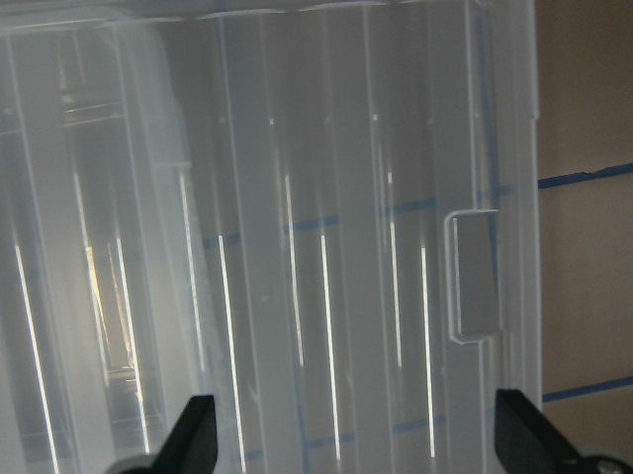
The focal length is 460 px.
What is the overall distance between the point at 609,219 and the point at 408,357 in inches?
10.13

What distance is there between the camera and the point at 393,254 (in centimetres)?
47.3

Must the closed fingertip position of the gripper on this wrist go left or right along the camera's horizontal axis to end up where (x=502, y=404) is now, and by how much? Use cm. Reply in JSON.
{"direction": "right", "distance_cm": 4.4}

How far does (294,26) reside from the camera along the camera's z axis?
1.421 feet

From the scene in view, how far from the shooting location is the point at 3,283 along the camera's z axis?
442 mm

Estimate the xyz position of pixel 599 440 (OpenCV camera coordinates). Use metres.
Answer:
(0.322, 0.234, 0.523)

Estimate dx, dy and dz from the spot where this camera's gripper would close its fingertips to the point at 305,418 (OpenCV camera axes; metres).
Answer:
(-0.026, 0.136, 0.332)

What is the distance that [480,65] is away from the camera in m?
0.450

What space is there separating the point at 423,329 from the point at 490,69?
0.271m

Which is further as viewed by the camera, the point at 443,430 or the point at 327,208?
the point at 443,430

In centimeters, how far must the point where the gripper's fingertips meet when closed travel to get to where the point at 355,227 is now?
31.4

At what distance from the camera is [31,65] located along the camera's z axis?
1.371ft

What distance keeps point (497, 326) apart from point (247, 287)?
10.54 inches

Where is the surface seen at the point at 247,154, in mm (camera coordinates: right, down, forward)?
(-69, -80, 448)

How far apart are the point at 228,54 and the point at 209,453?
1.252 ft

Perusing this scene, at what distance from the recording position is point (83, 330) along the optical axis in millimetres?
456

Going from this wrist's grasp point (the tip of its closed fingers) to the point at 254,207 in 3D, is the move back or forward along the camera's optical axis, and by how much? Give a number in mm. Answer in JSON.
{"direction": "forward", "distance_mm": 296}

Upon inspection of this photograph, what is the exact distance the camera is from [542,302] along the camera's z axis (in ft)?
1.614

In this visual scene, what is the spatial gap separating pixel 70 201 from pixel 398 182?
0.317m

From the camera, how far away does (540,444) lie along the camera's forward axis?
11.4 centimetres

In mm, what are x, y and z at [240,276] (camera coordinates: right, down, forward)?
(-78, 39, 464)

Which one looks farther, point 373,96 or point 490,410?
point 490,410

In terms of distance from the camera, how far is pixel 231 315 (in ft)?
1.540

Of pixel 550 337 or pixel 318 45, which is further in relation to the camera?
pixel 550 337

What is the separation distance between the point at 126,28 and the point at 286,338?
1.098 ft
